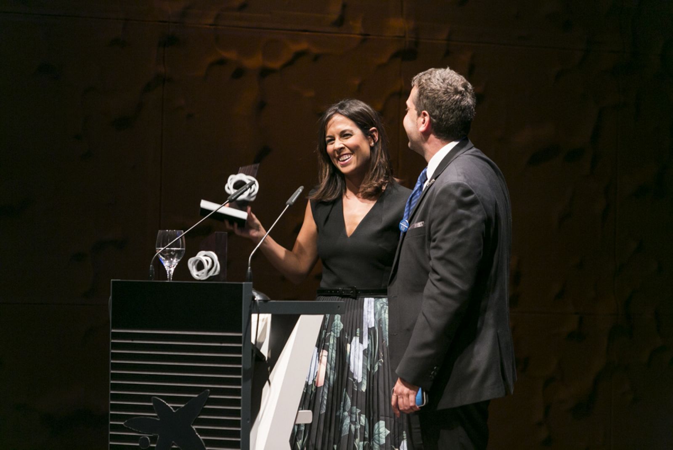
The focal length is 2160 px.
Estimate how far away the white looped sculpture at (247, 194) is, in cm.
693.4
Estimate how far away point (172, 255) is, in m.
6.748
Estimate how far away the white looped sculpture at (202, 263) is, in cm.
664.5
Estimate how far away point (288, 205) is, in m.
6.690
